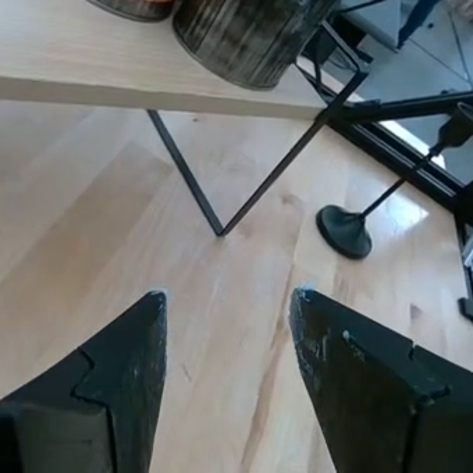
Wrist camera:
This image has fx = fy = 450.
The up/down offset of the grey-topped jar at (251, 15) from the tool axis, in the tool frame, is 8 cm up.
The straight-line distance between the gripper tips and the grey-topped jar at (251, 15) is 18 cm.
